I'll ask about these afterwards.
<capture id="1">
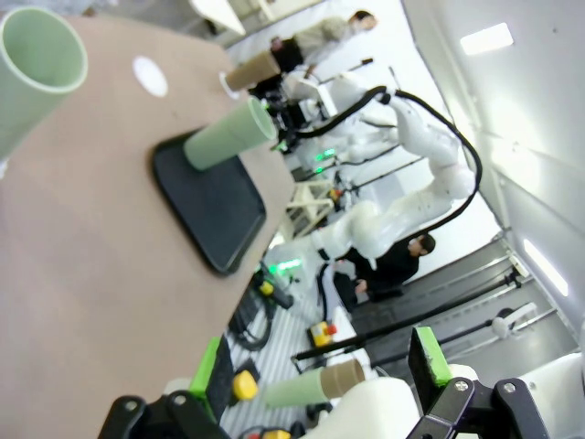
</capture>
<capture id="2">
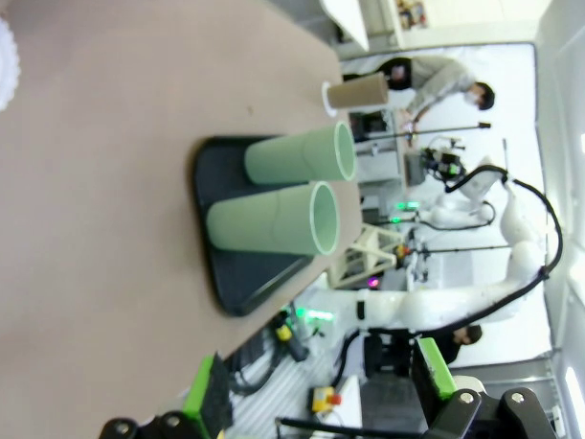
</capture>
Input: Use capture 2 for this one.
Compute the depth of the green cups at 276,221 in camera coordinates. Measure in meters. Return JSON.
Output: {"result_m": 0.40}
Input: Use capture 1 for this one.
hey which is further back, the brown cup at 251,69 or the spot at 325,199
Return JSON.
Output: {"result": "spot at 325,199"}
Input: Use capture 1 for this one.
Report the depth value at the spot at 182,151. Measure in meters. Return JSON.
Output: {"result_m": 0.60}
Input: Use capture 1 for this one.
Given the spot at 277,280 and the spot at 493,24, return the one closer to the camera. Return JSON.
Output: {"result": "spot at 277,280"}
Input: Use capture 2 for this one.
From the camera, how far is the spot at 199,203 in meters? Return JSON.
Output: {"result_m": 0.44}
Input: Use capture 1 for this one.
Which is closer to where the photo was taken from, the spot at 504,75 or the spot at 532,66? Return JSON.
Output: {"result": "spot at 532,66"}
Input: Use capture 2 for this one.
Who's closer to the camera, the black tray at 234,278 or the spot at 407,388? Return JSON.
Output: {"result": "black tray at 234,278"}
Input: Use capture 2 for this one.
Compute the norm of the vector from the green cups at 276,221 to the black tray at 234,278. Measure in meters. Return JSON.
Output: {"result_m": 0.15}
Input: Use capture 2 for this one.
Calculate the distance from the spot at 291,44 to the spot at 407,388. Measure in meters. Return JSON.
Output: {"result_m": 3.42}
